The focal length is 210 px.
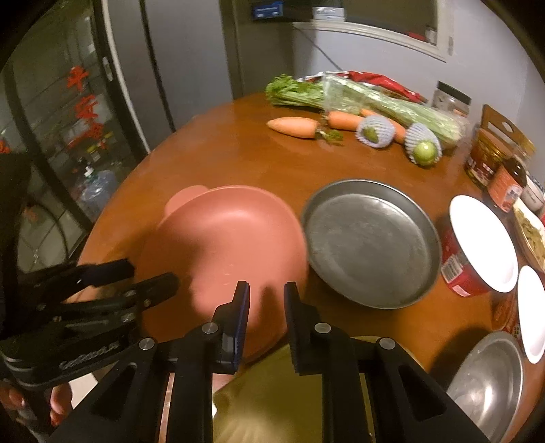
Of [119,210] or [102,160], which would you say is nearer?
[119,210]

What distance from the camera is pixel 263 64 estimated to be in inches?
30.90

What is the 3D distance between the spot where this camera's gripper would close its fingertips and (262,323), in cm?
2.8

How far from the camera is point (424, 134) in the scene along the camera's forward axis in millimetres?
220

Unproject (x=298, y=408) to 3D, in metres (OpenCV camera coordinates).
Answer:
(0.019, 0.111, 0.098)

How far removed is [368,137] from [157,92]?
1.15 metres

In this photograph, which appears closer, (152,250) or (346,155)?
(152,250)

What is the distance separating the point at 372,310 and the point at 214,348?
0.13m

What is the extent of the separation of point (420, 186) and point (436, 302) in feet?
0.54

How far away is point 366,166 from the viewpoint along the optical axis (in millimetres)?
253

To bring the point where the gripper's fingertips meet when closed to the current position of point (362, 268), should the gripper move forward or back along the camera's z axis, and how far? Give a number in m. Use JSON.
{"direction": "forward", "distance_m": 0.036}

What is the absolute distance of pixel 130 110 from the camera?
3.473 feet

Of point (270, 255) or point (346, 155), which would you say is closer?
point (270, 255)

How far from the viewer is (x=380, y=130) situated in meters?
0.25

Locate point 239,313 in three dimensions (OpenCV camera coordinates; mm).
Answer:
(-13, 36, 89)

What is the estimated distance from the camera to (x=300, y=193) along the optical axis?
0.740 feet

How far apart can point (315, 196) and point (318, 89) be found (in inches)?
10.66

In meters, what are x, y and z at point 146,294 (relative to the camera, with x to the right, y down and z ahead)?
(-0.077, 0.039, 0.113)

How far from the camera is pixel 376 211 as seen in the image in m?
0.20

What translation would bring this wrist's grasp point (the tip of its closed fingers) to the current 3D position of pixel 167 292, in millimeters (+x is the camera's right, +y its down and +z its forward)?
(-74, 6, 6)

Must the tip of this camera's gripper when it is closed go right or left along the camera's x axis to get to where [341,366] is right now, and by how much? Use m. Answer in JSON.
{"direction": "right", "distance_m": 0.022}

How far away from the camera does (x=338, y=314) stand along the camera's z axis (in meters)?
0.15

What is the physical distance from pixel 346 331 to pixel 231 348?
0.10 metres

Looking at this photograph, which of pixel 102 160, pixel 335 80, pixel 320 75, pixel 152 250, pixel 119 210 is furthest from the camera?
pixel 102 160

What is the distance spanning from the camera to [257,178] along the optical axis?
0.803 ft

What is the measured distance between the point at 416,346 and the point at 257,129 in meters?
0.36

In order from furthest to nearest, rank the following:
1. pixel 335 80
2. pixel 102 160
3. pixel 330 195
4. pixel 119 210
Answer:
pixel 102 160, pixel 335 80, pixel 119 210, pixel 330 195
